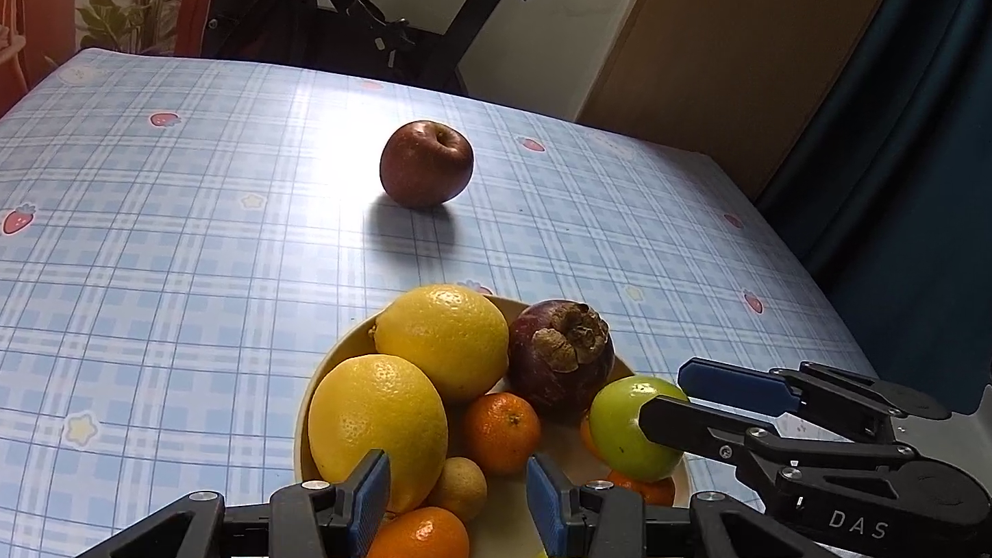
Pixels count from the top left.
Q: Which sits in front relative to the camera, the glossy mandarin or the checked tablecloth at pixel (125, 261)?
A: Measured from the camera, the closer of the glossy mandarin and the checked tablecloth is the glossy mandarin.
Q: How far off is the red apple from whoever took this picture?
A: The red apple has a depth from the camera of 32.3 centimeters.
Q: what is distance of the leathery mangosteen to the camera
A: The depth of the leathery mangosteen is 23.1 centimeters.
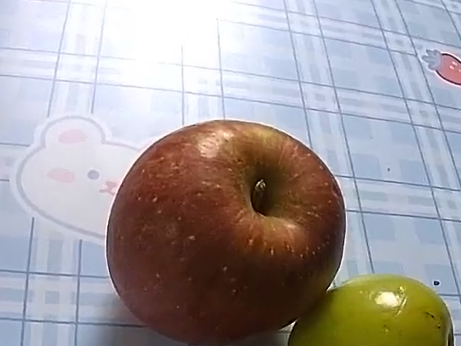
Q: How far off is the red apple from whoever took this picture?
A: The red apple has a depth from the camera of 15.2 centimeters.
